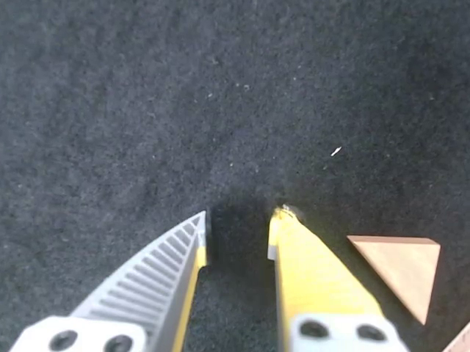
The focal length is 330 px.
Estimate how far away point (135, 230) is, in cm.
12.4
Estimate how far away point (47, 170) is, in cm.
11.8
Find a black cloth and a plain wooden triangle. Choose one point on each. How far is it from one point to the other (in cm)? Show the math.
Black cloth: at (221, 88), depth ≈ 11.6 cm
Plain wooden triangle: at (400, 268), depth ≈ 12.7 cm
Difference in the image plane ≈ 9.4 cm
Depth difference = 12.7 - 11.6 = 1.1 cm
Straight-line distance = sqrt(difference in the image plane^2 + depth difference^2) = sqrt(9.4^2 + 1.1^2) = 9.5 cm
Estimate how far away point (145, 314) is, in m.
0.08
